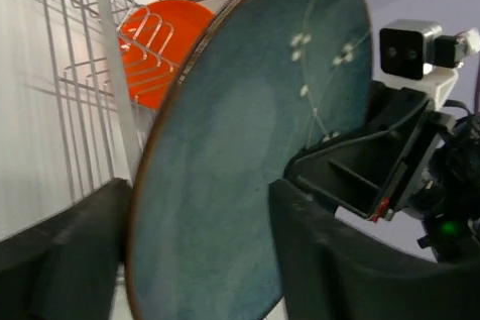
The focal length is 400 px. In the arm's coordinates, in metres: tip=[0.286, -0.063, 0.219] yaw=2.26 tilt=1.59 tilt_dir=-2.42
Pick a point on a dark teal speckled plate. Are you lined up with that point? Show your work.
Dark teal speckled plate: pixel (275, 77)
Spot straight below the gripper: (168, 191)
Offset right in the picture ≈ 0.027 m
Offset up in the picture ≈ 0.072 m
Picture right, in the arm's axes = (cos(yaw), sin(yaw)) = (cos(2.26), sin(2.26)) = (-0.636, 0.772)
Picture up, in the arm's axes = (-sin(yaw), cos(yaw)) = (-0.772, -0.636)
Move = offset right × picture right + offset up × picture up = 0.027 × (-0.636, 0.772) + 0.072 × (-0.772, -0.636) = (-0.073, -0.025) m
Target = tip + move = (0.286, -0.063) + (-0.073, -0.025) = (0.213, -0.088) m
Distance to move = √((-0.073)² + (-0.025)²) = 0.077 m
Lined up (within 0.02 m)? 0.077 ≥ 0.02, so no
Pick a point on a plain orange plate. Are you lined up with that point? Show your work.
Plain orange plate: pixel (167, 26)
Spot straight below the gripper: (168, 191)
Offset right in the picture ≈ 0.120 m
Offset up in the picture ≈ 0.360 m
Picture right, in the arm's axes = (cos(yaw), sin(yaw)) = (cos(2.26), sin(2.26)) = (-0.636, 0.772)
Picture up, in the arm's axes = (-sin(yaw), cos(yaw)) = (-0.772, -0.636)
Move = offset right × picture right + offset up × picture up = 0.120 × (-0.636, 0.772) + 0.360 × (-0.772, -0.636) = (-0.354, -0.136) m
Target = tip + move = (0.286, -0.063) + (-0.354, -0.136) = (-0.068, -0.199) m
Distance to move = √((-0.354)² + (-0.136)²) = 0.379 m
Lined up (within 0.02 m)? 0.379 ≥ 0.02, so no
